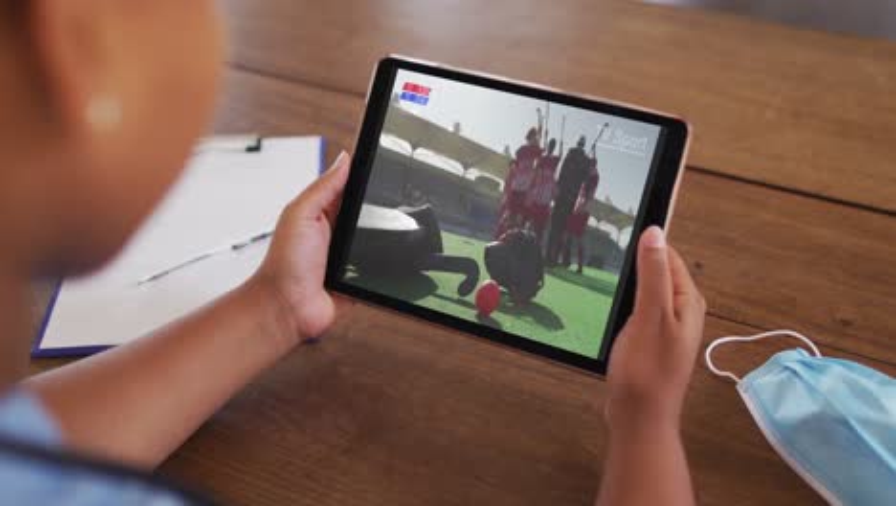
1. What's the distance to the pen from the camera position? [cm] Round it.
106
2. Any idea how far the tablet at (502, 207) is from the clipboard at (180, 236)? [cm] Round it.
30
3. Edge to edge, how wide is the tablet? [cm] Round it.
24
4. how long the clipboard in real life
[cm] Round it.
31
